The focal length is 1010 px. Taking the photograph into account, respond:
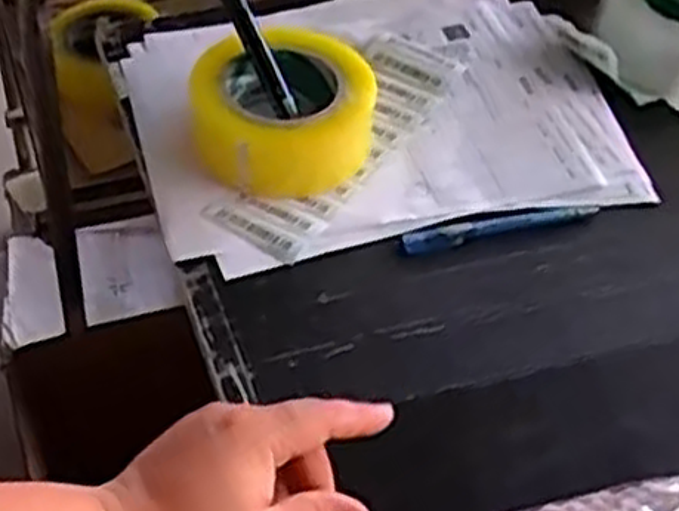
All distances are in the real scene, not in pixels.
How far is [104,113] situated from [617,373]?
25.00 inches

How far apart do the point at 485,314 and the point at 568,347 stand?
49 mm

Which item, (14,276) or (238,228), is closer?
(238,228)

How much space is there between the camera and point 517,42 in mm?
789

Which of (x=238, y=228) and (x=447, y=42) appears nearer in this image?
(x=238, y=228)

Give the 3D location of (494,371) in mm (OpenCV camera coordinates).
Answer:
(87, 65, 587)

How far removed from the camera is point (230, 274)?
621mm

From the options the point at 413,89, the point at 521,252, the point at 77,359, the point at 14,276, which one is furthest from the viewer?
the point at 14,276

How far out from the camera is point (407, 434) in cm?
54.6

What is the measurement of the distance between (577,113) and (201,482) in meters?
0.427

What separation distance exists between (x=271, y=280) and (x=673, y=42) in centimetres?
35.4

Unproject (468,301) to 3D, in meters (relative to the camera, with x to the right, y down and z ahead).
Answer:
(0.075, 0.027, 0.614)

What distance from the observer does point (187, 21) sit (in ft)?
2.582

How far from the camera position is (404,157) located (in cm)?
69.6

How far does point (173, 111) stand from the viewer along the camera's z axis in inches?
28.12

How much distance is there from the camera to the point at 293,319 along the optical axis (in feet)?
1.968

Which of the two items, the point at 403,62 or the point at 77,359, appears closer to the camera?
the point at 403,62

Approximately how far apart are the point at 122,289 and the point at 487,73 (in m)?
0.749

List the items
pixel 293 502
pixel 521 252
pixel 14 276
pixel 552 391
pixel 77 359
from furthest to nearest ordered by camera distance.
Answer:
pixel 14 276 > pixel 77 359 > pixel 521 252 > pixel 552 391 > pixel 293 502

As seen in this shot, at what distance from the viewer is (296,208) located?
652 mm

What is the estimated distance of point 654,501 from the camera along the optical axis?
44.9cm

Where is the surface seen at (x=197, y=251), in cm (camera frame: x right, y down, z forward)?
(-8.8, -0.3, 62.6)

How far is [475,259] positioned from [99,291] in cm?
82.6
